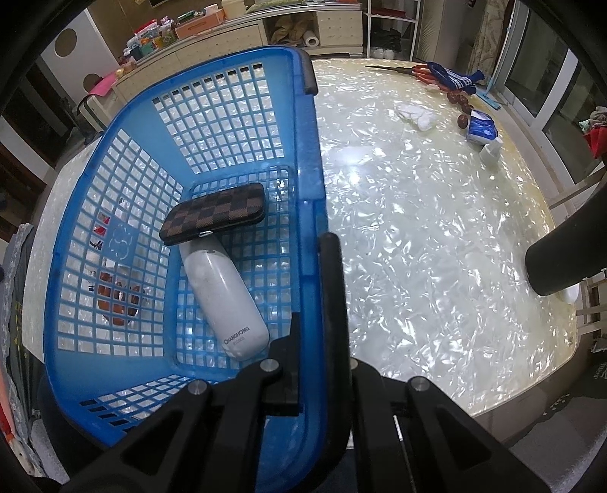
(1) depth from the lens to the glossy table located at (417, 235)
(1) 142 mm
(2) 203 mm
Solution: 2
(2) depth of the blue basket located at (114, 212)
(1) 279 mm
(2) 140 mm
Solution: 2
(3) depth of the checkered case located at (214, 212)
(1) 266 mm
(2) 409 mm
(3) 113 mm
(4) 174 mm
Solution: 4
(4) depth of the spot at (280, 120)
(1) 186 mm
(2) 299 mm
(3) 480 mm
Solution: 1
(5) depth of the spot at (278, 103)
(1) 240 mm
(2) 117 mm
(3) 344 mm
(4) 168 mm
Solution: 4
